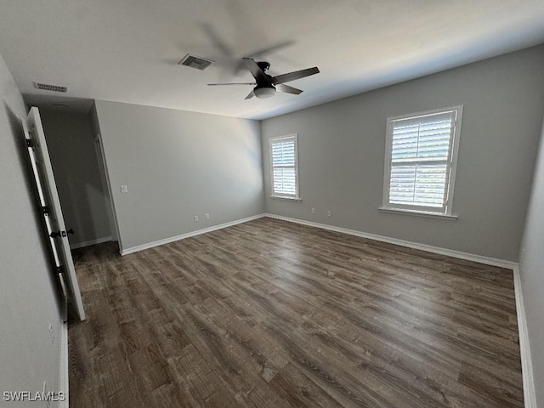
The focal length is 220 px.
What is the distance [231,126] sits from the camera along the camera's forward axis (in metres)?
5.26

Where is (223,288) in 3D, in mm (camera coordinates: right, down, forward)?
(-594, 1047, 2709)

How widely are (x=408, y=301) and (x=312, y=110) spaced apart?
3892 mm

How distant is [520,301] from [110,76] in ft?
16.7

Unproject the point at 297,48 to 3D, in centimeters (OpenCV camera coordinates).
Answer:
(26, -160, 226)

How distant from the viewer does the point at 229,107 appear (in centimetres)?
435

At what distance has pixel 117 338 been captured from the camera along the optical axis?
1.98m

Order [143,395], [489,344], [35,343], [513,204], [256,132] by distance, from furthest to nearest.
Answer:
[256,132] → [513,204] → [489,344] → [143,395] → [35,343]

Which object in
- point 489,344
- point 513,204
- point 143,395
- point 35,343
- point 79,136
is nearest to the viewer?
point 35,343

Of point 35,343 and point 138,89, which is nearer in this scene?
point 35,343

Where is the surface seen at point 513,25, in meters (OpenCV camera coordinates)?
(2.22, -1.63, 2.01)

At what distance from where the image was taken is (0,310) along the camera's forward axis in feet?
2.77

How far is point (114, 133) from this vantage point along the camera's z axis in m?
3.70

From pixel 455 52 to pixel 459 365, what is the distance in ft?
10.2

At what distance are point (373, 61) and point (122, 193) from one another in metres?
4.32

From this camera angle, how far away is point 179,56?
2.26 metres

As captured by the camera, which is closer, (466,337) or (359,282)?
(466,337)

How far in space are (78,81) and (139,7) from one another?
1861 millimetres

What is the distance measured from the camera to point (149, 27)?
179cm

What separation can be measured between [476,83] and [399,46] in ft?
4.40

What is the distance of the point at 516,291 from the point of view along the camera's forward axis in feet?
7.63

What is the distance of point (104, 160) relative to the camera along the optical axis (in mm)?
3699
